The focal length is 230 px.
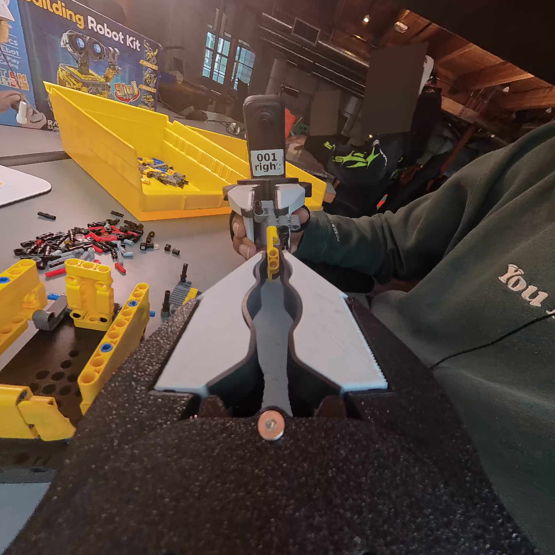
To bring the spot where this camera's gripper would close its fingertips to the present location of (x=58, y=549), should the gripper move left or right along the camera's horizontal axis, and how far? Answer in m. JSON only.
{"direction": "left", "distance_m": 0.035}

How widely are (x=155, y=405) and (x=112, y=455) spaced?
0.038ft

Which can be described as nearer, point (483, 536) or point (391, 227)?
point (483, 536)

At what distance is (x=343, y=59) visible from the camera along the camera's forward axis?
4.55 metres

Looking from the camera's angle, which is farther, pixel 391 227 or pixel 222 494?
pixel 391 227

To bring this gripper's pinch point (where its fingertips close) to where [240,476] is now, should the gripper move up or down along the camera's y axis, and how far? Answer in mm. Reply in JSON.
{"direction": "down", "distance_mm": 52}

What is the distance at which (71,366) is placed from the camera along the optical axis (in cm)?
14.8

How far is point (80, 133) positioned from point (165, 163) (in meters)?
0.22

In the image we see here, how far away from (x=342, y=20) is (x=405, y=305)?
6.33 meters

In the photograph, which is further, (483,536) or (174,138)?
(174,138)

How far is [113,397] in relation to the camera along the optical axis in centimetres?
6.1

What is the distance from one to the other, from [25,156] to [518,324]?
66.6 cm

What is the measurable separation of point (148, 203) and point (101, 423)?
0.33 metres

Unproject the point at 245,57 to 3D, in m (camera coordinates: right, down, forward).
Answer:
(-0.577, -3.968, 4.203)

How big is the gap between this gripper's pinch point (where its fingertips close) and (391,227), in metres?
0.31

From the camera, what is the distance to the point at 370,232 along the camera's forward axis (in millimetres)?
384

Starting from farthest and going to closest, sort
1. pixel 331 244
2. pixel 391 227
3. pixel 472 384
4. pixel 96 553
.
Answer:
1. pixel 391 227
2. pixel 331 244
3. pixel 472 384
4. pixel 96 553

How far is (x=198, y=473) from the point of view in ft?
0.15

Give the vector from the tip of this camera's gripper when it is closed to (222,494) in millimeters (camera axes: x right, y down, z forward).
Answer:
(-10, 54, -110)

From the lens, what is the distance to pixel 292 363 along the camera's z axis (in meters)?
0.07

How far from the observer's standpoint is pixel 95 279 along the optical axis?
145 millimetres

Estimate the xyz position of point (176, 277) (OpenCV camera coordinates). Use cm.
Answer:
(-12.2, -0.1, 28.2)

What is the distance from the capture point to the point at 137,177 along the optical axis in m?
0.30

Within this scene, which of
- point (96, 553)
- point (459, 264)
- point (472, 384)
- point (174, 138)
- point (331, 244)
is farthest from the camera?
point (174, 138)

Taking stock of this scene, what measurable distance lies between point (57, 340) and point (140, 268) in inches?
4.98

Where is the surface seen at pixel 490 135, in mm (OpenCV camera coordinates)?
(4438, -2947, 4840)

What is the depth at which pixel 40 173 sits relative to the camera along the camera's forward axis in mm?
354
